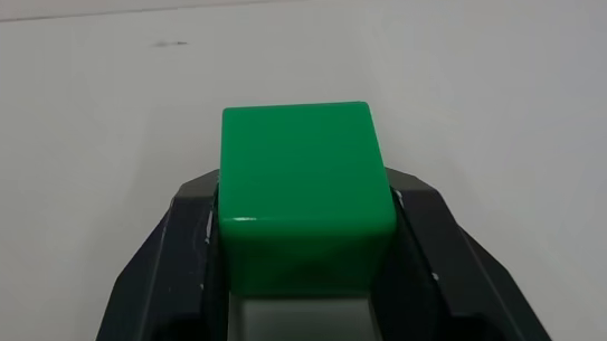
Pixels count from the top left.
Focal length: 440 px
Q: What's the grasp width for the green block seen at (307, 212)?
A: Looks like 2.8 cm.
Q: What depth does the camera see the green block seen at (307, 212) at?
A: Maybe 7.0 cm.
